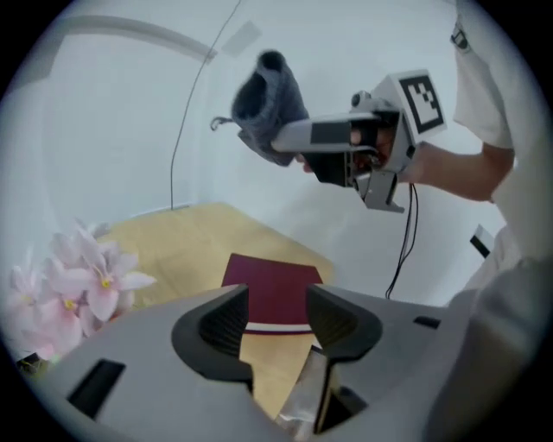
In camera coordinates, pixel <269, 117> has a depth of 10.5 cm.
From where the picture was taken, pixel <227, 164> is about 58.8 cm away.
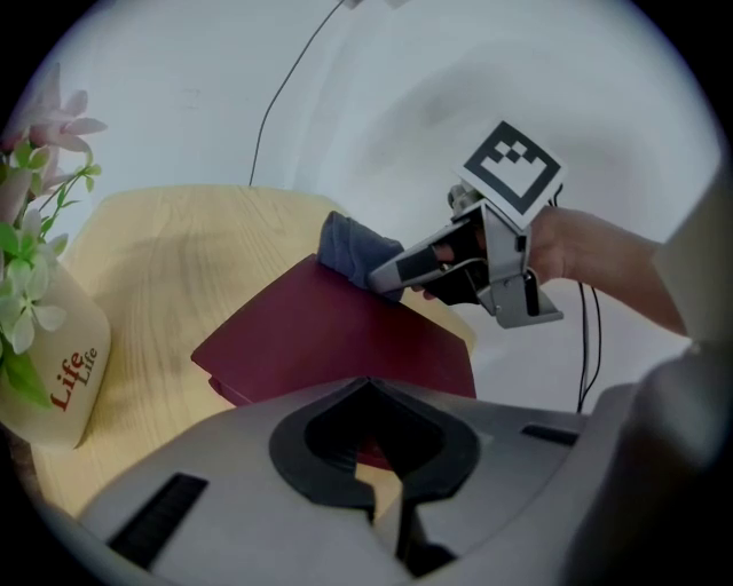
In camera coordinates, pixel <289, 244> has a depth of 25.7 cm.
From where the picture was taken, pixel <280, 279> is about 14.2 cm away.
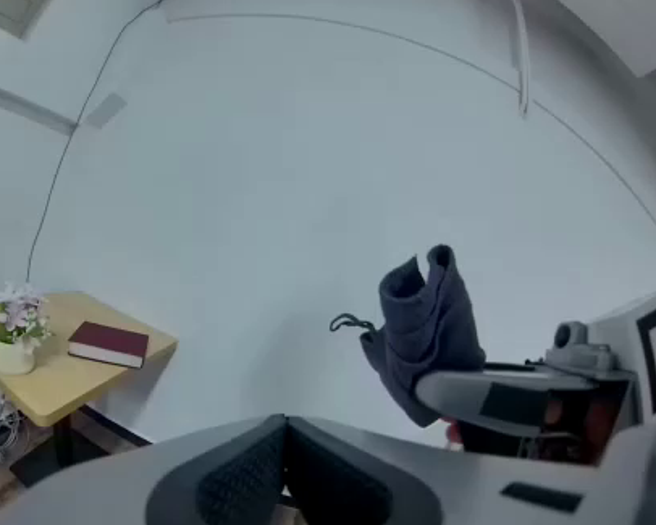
In camera coordinates, pixel <97, 428> has a depth of 79.1 cm.
From where the picture was taken, pixel <112, 344> is about 52.2 cm away.
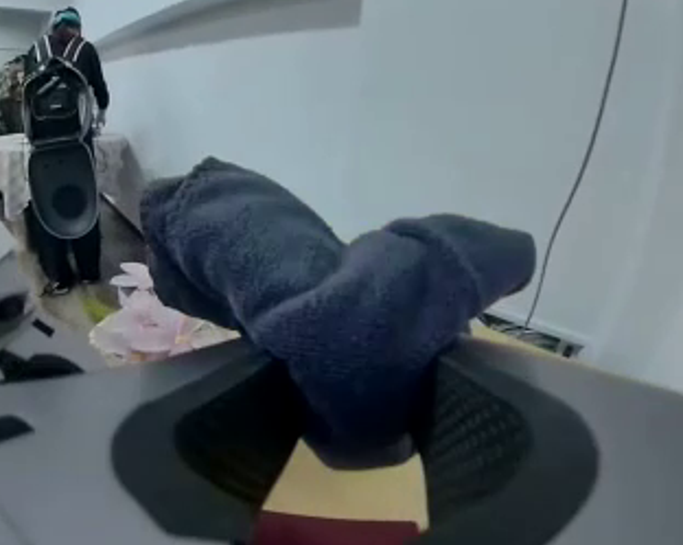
In camera coordinates, pixel <344, 110> has a depth of 84.1 cm.
From where the picture was taken, pixel <614, 62> is about 38.7 cm away.
